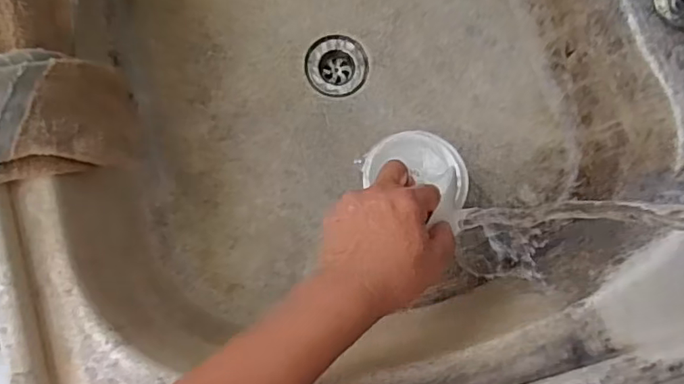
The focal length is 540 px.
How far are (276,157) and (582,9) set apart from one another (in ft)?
1.083

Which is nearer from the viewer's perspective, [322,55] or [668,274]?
[668,274]

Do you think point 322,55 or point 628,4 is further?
point 322,55

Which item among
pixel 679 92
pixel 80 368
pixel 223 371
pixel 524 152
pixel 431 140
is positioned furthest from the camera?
pixel 524 152

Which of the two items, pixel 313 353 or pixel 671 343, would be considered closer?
pixel 313 353

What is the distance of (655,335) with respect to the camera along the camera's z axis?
1.212 ft

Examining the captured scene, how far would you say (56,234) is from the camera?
0.360 metres

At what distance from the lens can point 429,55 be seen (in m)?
0.589

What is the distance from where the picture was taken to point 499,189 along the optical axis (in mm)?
549

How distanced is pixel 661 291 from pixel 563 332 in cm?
7.5

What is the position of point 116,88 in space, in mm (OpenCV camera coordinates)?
(-183, -85, 432)

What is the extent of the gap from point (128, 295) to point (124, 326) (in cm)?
4.1

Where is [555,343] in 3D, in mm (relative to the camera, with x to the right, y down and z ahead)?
(142, 100, 367)

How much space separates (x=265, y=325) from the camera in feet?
0.976

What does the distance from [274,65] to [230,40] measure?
55 mm

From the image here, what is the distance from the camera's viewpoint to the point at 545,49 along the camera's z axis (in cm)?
55.7

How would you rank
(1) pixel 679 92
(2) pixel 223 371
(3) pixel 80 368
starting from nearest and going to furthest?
(2) pixel 223 371 < (3) pixel 80 368 < (1) pixel 679 92

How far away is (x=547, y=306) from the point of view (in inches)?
15.41

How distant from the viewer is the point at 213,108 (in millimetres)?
562

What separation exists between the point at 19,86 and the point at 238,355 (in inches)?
9.00

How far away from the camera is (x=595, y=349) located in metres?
0.368

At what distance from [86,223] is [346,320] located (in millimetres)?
211

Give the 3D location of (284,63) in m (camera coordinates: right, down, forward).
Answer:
(-0.063, -0.142, 0.583)
